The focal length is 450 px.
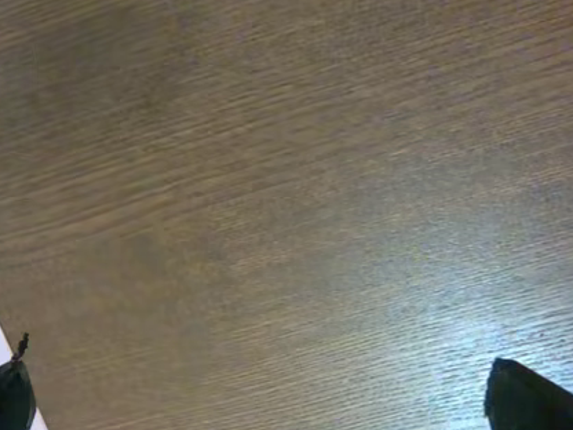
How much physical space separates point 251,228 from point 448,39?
0.421ft

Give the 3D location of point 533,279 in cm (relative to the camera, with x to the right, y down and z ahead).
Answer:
(12.3, 3.2, 23.3)

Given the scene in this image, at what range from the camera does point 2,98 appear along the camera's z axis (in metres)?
0.210

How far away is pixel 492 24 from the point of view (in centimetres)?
21.6

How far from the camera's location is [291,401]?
0.237m

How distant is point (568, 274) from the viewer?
0.766 feet

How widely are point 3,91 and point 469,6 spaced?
0.227 m

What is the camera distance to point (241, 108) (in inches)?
8.50

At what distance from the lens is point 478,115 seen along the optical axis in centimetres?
22.1

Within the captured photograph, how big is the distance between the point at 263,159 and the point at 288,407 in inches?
5.19

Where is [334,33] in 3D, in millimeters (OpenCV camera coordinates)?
(22, -85, 213)

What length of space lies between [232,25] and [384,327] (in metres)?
0.167

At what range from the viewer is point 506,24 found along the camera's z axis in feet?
0.709

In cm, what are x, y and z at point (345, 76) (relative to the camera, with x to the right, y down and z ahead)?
(2.7, -6.6, 21.6)

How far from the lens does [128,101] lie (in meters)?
0.213

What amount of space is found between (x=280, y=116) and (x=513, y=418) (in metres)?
0.162

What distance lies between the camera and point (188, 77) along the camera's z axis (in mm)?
213

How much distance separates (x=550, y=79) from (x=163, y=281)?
21.1cm
